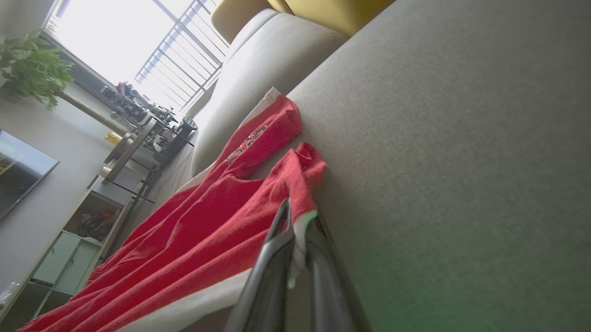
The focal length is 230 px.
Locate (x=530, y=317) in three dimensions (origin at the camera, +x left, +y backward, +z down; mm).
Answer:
(-84, -75, 55)

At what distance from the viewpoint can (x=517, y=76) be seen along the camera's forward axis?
0.12 m

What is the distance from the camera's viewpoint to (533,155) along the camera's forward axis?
9.8cm

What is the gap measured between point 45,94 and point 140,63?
1002 millimetres

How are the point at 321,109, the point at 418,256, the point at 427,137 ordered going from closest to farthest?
1. the point at 418,256
2. the point at 427,137
3. the point at 321,109

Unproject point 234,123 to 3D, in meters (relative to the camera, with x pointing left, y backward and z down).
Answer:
(0.154, -0.585, -0.104)

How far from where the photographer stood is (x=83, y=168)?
2242mm

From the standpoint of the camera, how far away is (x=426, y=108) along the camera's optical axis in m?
0.15

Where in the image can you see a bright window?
(139,41)

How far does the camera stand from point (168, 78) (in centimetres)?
290.0

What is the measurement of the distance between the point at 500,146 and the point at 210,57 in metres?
3.29

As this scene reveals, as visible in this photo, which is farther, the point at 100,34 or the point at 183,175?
the point at 100,34

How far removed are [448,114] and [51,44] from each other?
3.81 m

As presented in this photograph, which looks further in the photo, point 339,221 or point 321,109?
point 321,109

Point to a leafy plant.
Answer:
(32, 64)

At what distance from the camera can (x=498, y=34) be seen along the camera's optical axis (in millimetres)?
147

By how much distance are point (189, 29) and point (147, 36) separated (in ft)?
1.62

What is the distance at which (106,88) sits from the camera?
2150 millimetres

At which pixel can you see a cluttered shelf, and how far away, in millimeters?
[124,156], 1867 millimeters

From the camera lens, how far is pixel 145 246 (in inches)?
8.91
